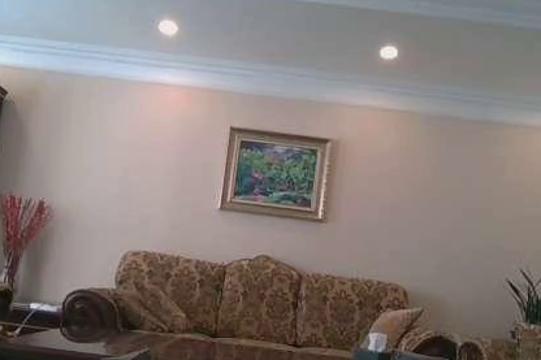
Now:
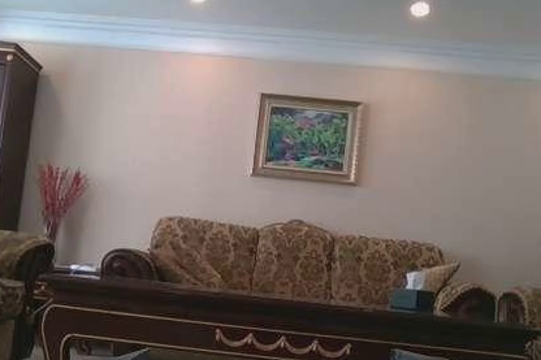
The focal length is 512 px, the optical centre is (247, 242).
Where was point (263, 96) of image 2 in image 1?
[232, 130]
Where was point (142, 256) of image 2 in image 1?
[105, 298]
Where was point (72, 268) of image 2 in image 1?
[31, 307]
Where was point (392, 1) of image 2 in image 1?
[361, 44]
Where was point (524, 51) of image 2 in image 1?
[489, 94]
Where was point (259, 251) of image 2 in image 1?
[225, 288]
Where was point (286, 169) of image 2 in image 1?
[254, 204]
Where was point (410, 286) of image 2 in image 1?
[372, 347]
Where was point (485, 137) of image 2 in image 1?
[450, 177]
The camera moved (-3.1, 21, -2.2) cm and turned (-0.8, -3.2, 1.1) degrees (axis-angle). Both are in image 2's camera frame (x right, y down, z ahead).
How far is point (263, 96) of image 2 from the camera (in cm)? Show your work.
In image 1: (232, 130)
Lens distortion: small
Corrected for the turn = (232, 130) rotated by (0.8, 3.2, -1.1) degrees = (258, 123)
Disparity in y = 123 - 96 = 27 px
Pixels from centre = 123 - 242 = -119 px
Depth = (focal length * move down - pixels from centre * move ahead) / disparity = (512 * 21 - (-119) * (-2.2)) / 27 = (10752 - 261.8) / 27 = 10490.2 / 27 = 388.5 cm
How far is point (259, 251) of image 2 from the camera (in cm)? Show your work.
In image 1: (225, 288)
Lens distortion: small
Corrected for the turn = (225, 288) rotated by (0.8, 3.2, -1.1) degrees = (254, 281)
Disparity in y = 281 - 251 = 30 px
Pixels from centre = 281 - 242 = 39 px
Depth = (focal length * move down - pixels from centre * move ahead) / disparity = (512 * 21 - 39 * (-2.2)) / 30 = (10752 - (-85.8)) / 30 = 10837.8 / 30 = 361.3 cm
